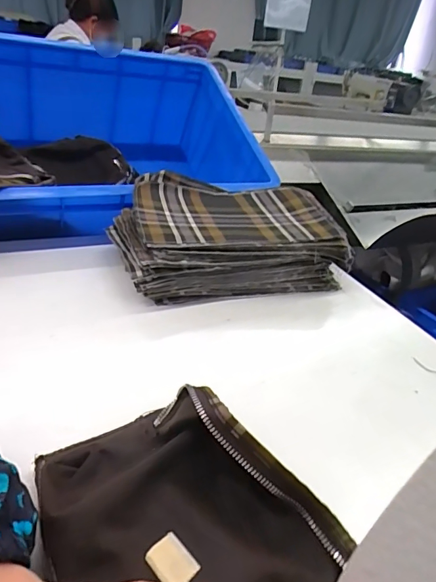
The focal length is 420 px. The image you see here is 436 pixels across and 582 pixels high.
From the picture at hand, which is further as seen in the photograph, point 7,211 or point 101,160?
point 101,160

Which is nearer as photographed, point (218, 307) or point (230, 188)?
point (218, 307)

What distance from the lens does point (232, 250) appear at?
48.9 cm

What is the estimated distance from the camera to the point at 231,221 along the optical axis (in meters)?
0.545

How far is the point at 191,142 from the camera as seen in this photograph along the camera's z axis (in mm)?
925

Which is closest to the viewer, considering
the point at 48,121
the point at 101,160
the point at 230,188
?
the point at 230,188

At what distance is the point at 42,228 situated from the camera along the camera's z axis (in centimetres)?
57.2

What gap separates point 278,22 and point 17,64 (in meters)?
1.633

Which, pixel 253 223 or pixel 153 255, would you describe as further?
pixel 253 223

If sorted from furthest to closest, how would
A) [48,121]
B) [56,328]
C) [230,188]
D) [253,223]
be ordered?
[48,121], [230,188], [253,223], [56,328]

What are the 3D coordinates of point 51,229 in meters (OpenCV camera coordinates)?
(-0.227, -0.084, 0.576)

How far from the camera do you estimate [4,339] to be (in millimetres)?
405

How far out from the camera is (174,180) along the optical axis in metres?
0.590

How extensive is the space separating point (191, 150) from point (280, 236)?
1.615ft

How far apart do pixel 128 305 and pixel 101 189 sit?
0.182 metres

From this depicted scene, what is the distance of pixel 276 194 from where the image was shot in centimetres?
62.1

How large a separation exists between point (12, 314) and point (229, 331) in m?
0.227

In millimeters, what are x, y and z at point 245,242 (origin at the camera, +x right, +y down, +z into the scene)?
(33, -56, 494)

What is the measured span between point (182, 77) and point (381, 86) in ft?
6.632

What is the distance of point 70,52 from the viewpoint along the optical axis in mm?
698

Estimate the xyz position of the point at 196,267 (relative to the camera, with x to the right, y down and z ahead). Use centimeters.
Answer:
(-2.4, -2.7, 47.5)

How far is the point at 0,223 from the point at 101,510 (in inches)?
16.58

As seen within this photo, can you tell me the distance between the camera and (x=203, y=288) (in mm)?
493
